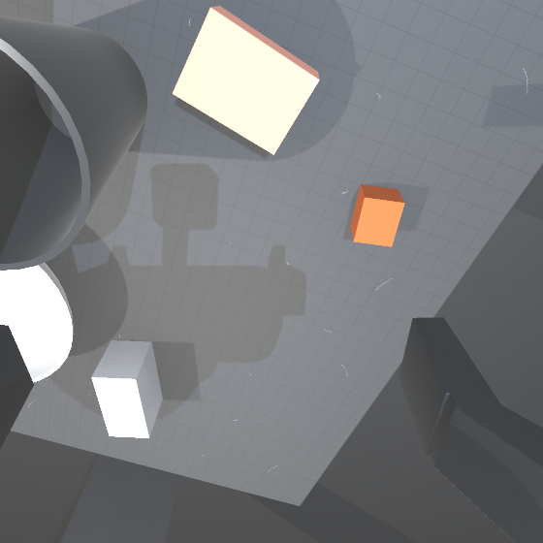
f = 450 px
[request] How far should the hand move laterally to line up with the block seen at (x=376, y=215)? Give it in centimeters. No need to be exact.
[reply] 8 centimeters to the right.
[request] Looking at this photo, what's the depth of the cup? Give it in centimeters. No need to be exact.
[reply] Roughly 24 centimeters.
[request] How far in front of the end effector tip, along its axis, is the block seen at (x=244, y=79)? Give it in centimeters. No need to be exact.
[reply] Roughly 16 centimeters.
